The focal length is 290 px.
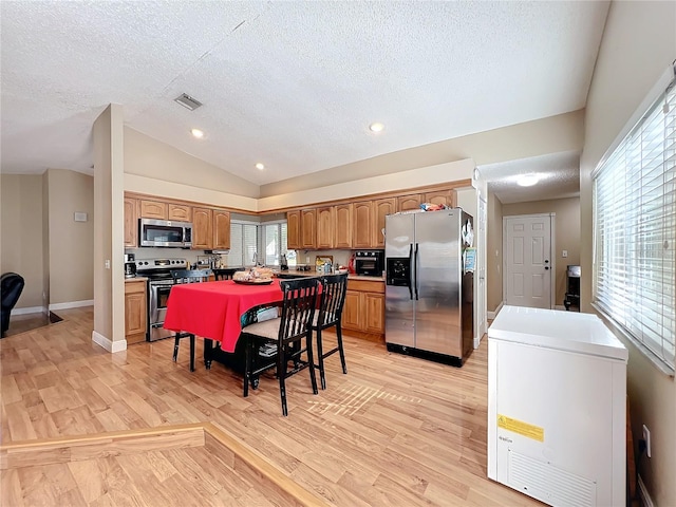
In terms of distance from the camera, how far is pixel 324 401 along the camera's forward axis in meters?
2.34

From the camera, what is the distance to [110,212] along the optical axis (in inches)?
140

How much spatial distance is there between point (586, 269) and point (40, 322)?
314 inches

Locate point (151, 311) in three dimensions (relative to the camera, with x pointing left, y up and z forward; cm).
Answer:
(252, -78, 391)

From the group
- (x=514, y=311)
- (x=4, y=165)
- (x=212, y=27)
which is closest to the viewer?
(x=514, y=311)

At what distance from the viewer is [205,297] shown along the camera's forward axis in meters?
2.44

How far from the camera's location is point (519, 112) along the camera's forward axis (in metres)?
3.14

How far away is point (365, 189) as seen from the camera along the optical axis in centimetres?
446

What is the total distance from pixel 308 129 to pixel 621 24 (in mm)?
3107

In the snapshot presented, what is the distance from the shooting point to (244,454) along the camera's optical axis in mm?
1718

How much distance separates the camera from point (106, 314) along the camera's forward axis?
3.67 m

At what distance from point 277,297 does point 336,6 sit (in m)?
2.32

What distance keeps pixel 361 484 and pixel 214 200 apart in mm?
4974

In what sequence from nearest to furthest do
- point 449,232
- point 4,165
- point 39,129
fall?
point 449,232 → point 39,129 → point 4,165

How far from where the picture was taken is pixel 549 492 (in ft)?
4.51

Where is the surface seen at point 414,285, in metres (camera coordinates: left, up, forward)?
(-0.89, -0.37, 3.34)

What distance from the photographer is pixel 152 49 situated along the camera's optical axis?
2756 mm

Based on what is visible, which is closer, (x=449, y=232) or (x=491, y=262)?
(x=449, y=232)

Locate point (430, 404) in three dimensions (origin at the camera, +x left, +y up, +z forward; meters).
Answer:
(-0.74, -1.20, 2.30)

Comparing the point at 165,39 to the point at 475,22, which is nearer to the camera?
the point at 475,22

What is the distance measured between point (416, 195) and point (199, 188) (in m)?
3.72

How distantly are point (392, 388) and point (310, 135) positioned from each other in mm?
3419

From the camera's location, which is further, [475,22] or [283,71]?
[283,71]
